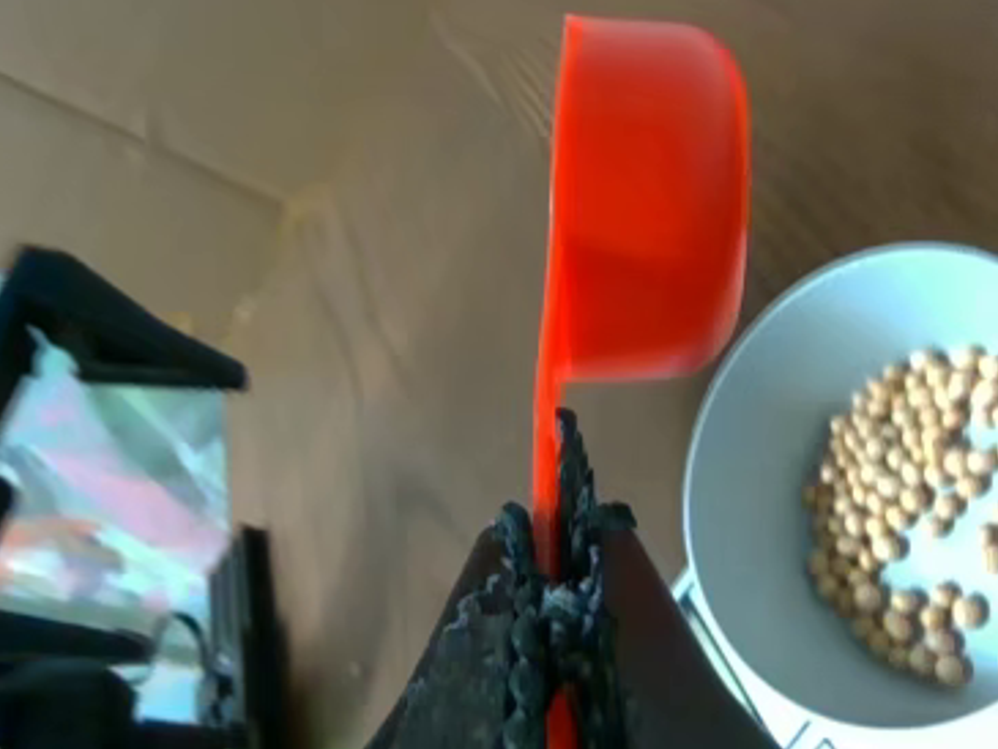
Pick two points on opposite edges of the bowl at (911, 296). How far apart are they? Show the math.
Real size ≈ 11.6 cm
Edges: (843, 261), (974, 713)
Size in pixels = √((974 - 843)² + (713 - 261)²) = 471 px
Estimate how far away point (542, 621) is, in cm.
7.7
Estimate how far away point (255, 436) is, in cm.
81.3
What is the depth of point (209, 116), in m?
0.894
